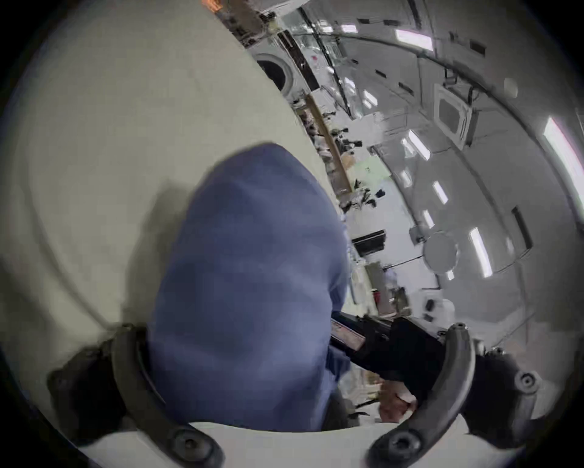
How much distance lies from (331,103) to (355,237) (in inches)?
221.36

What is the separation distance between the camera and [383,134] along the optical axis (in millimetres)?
5591

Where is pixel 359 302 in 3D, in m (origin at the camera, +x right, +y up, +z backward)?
(0.244, -0.249, -0.576)

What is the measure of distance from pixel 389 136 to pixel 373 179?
297.1 centimetres

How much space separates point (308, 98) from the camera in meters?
1.14

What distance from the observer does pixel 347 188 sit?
7.469ft

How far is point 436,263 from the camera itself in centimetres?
243.8

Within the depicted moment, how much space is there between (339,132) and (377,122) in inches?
83.62

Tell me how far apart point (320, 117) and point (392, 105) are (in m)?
7.23

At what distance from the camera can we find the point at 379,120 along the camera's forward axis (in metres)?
5.18

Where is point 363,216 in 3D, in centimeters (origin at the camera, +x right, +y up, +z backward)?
(218.7, 56.7, -505.9)

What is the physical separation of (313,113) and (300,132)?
31.29 inches

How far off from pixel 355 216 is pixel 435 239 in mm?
2703

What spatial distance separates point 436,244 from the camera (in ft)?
8.35

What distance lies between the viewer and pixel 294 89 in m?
1.04

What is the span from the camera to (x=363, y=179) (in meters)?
4.81

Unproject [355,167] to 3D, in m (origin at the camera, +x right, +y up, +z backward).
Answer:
(2.043, 2.168, -5.112)

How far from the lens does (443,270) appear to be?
232.7cm
